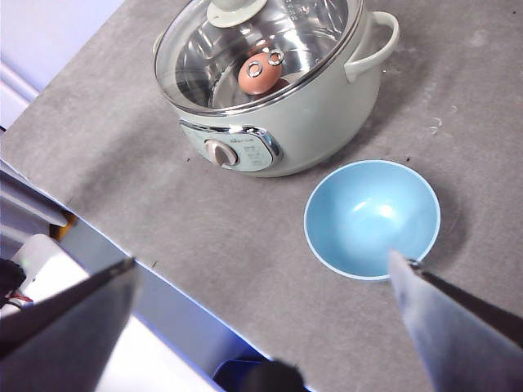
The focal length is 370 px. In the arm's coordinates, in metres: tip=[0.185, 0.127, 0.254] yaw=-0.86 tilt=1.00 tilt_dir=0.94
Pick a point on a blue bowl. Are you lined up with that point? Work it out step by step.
Blue bowl: at (373, 207)
Spot straight below the gripper: (354, 371)
Error right in the image ≈ 0.041 m
Error up in the image ≈ 0.150 m
Image right, in the arm's axes = (cos(yaw), sin(yaw)) = (cos(-0.86), sin(-0.86)) = (0.652, -0.758)
Image up, in the arm's axes = (-sin(yaw), cos(yaw)) = (0.758, 0.652)
Move = error right · image right + error up · image up = 0.041 · (0.652, -0.758) + 0.150 · (0.758, 0.652) = (0.140, 0.067) m
Goal = tip + move = (0.185, 0.127) + (0.140, 0.067) = (0.325, 0.194) m
Distance to move = √(0.140² + 0.067²) = 0.155 m
Lined up (within 0.02 m)? 0.155 ≥ 0.02, so no
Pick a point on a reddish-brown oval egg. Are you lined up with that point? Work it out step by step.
Reddish-brown oval egg: at (251, 85)
Spot straight below the gripper: (354, 371)
Error right in the image ≈ -0.075 m
Error up in the image ≈ 0.306 m
Image right, in the arm's axes = (cos(yaw), sin(yaw)) = (cos(-0.86), sin(-0.86)) = (0.652, -0.758)
Image up, in the arm's axes = (-sin(yaw), cos(yaw)) = (0.758, 0.652)
Move = error right · image right + error up · image up = -0.075 · (0.652, -0.758) + 0.306 · (0.758, 0.652) = (0.183, 0.256) m
Goal = tip + move = (0.185, 0.127) + (0.183, 0.256) = (0.368, 0.383) m
Distance to move = √(0.183² + 0.256²) = 0.315 m
Lined up (within 0.02 m)? 0.315 ≥ 0.02, so no
